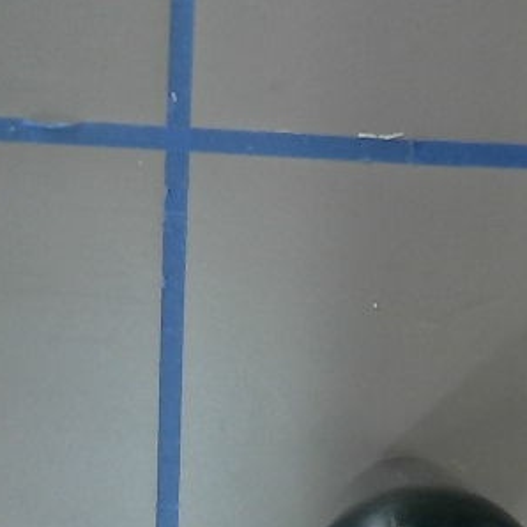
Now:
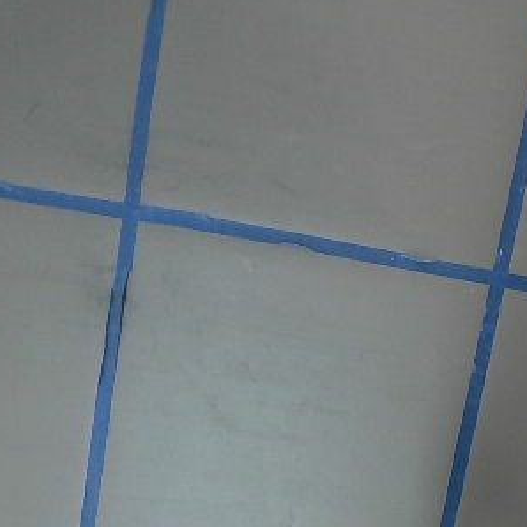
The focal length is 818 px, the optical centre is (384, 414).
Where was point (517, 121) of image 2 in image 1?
out of view
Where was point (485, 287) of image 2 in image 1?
[159, 154]
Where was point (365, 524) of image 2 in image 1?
out of view
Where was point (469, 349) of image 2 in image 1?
[152, 252]
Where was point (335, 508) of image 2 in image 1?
out of view
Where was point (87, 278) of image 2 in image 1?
out of view
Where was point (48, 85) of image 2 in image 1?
out of view
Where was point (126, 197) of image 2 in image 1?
out of view
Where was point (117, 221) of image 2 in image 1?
out of view
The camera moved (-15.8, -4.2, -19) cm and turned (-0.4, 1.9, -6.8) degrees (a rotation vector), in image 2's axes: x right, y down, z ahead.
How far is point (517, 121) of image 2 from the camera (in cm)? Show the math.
In image 1: out of view, so can't triangulate
Estimated depth ≈ 51.7 cm
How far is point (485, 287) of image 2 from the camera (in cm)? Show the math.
In image 1: (159, 154)
Lens distortion: small
With the camera's turn undone = (159, 154) rotated by (0.4, -1.9, 6.8) degrees = (162, 119)
Disparity in x = 162 - 485 = -323 px
Pixels from centre = 162 - 384 = -222 px
Depth = (focal length * move right - pixels from centre * move ahead) / disparity = (818 * (-15.8) - (-222) * (-19)) / (-323) = (-12924.4 - 4218) / (-323) = -17142.4 / (-323) = 53.1 cm
